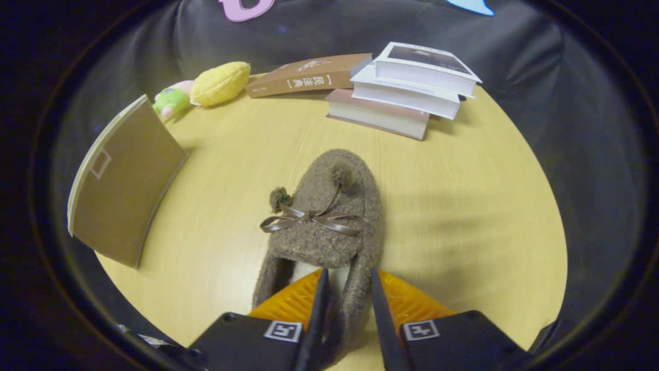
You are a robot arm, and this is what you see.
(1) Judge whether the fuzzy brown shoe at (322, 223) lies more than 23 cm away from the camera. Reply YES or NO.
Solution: NO
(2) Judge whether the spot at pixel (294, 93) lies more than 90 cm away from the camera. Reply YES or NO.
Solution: NO
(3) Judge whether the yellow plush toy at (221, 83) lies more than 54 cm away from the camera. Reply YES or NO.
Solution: NO
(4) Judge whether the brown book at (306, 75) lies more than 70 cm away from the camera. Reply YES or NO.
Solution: NO
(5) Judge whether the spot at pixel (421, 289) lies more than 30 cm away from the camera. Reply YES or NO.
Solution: NO
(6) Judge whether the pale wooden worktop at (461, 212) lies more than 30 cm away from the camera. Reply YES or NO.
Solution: NO
